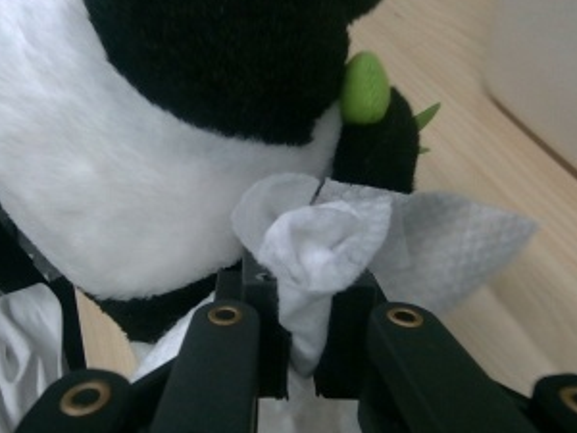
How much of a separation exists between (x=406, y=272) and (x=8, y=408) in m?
0.340

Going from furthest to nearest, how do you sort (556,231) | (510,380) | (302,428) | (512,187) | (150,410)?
(512,187) > (556,231) > (510,380) > (302,428) > (150,410)

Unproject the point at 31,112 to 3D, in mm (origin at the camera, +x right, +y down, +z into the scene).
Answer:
(-58, -24, 89)

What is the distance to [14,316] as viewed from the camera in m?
0.368

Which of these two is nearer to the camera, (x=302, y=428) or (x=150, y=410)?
(x=150, y=410)

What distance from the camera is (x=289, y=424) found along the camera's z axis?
84 millimetres

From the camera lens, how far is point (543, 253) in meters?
0.250

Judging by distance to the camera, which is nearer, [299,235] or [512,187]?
[299,235]

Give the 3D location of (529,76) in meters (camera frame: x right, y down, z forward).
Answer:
(0.142, -0.083, 0.261)

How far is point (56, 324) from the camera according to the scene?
36.8 cm

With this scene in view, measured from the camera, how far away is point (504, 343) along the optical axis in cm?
22.9

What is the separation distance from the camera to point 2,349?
33.5cm

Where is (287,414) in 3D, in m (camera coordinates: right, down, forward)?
(0.000, 0.040, 0.084)

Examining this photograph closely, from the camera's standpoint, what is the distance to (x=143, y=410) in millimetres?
60

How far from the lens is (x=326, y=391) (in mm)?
84

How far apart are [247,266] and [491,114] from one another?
11.05 inches

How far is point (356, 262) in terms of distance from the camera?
7.9 cm

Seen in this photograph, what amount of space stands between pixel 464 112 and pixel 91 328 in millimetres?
307

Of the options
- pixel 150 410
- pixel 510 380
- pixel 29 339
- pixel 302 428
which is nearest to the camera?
pixel 150 410

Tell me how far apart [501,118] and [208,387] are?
309mm

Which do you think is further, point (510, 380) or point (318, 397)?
point (510, 380)

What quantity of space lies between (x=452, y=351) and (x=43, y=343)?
386 mm

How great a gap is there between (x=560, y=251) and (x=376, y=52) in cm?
21.4
